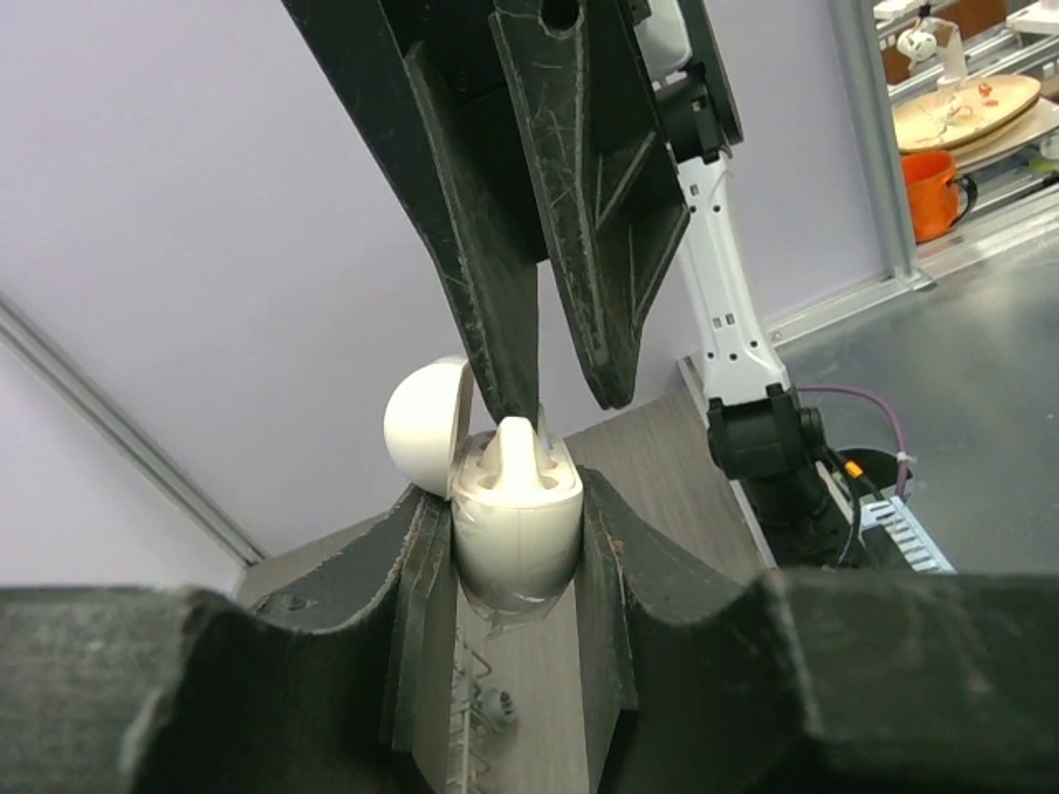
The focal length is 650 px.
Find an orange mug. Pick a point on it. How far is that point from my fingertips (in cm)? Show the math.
Where the fingertips would meet: at (516, 480), depth ≈ 14.9 cm
Orange mug: at (932, 182), depth ≈ 76.9 cm
Forward = object depth − fingertip depth = 76.9 − 14.9 = 62.0 cm
Right of the fingertips ≈ 48.4 cm
Down from the fingertips ≈ -27.9 cm
Straight-line distance = √(forward² + right² + down²) = √(62.0² + 48.4² + (-27.9)²) = 83.5 cm
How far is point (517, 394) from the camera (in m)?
0.133
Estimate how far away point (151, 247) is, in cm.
76.2
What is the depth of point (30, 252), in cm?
76.0
